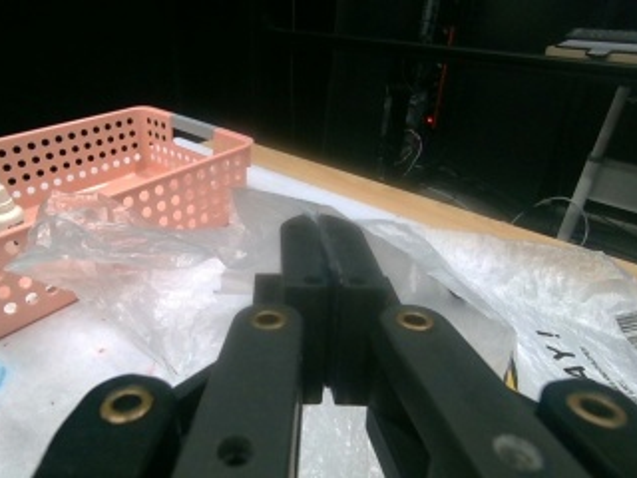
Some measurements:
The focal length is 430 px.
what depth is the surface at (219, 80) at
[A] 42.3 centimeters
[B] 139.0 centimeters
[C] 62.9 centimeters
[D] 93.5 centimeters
[B]
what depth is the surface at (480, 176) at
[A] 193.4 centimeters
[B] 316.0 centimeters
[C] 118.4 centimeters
[A]
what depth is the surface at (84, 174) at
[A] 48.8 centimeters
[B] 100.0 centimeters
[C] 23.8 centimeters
[A]
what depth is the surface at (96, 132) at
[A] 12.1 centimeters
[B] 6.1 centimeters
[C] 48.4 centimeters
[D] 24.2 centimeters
[C]
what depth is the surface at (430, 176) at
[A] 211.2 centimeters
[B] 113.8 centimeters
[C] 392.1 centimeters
[A]
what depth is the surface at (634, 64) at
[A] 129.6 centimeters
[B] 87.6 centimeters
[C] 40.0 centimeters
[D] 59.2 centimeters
[B]
